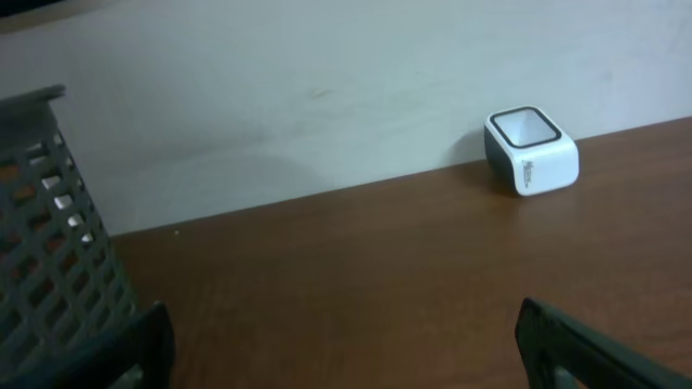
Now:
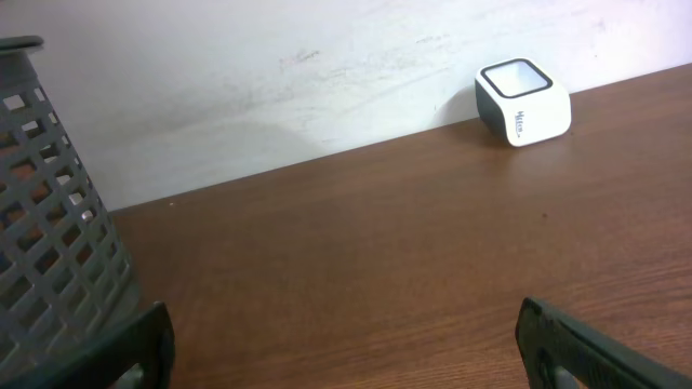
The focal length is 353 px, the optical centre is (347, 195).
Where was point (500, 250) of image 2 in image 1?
[508, 310]
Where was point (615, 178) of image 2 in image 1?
[622, 239]
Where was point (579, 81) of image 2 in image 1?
[584, 130]
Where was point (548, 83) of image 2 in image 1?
[557, 135]
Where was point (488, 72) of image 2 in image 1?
[497, 119]
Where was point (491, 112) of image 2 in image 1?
[499, 160]
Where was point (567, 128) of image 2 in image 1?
[574, 179]
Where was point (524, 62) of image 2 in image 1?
[533, 110]
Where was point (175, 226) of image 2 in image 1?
[181, 258]
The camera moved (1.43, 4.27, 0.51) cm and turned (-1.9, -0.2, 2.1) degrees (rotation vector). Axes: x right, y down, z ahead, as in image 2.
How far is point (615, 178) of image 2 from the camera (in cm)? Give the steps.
Match in image 1: (622, 239)
Lens distortion: small
Corrected for the turn = (622, 239) rotated by (1.9, 0.2, -2.1) degrees = (624, 217)
Disparity in y = 217 − 178 = 39 px
Pixels from centre = 217 − 195 = 22 px
Depth = (focal length × move down − pixels from centre × move ahead) ÷ disparity = (353 × 4.27 − 22 × 0.51) ÷ 39 = (1507.31 − 11.22) ÷ 39 = 1496.09 ÷ 39 = 38.4 cm
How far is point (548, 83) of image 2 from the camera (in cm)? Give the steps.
Match in image 1: (557, 135)
Lens distortion: small
Corrected for the turn = (557, 135) rotated by (1.9, 0.2, -2.1) degrees = (557, 115)
Disparity in y = 115 − 83 = 32 px
Pixels from centre = 115 − 195 = -80 px
Depth = (focal length × move down − pixels from centre × move ahead) ÷ disparity = (353 × 4.27 − (-80) × 0.51) ÷ 32 = (1507.31 − (-40.8)) ÷ 32 = 1548.11 ÷ 32 = 48.4 cm
